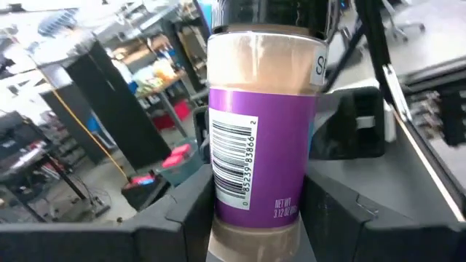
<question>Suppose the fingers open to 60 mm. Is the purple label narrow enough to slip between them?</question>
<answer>yes</answer>
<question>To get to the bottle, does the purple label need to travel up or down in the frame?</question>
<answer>up</answer>
